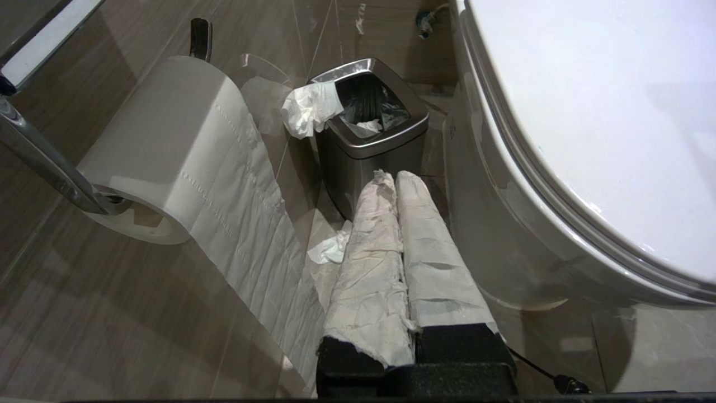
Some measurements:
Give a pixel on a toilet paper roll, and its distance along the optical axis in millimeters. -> (161, 145), 191 mm
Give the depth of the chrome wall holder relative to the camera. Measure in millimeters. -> approximately 141 mm
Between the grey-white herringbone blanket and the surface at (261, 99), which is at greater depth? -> grey-white herringbone blanket not found
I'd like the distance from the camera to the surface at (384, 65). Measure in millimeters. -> approximately 754 mm
